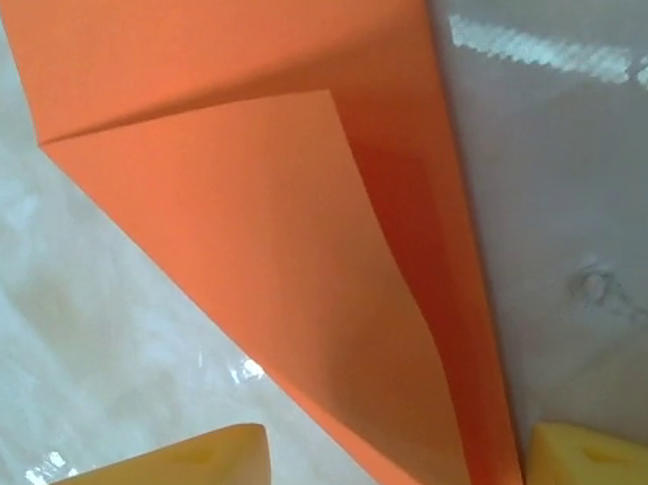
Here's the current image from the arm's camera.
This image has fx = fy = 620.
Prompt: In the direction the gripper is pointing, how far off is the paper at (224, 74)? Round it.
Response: 4 cm.

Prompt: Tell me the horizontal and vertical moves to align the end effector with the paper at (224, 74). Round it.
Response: 3 cm to the left, then 5 cm up.

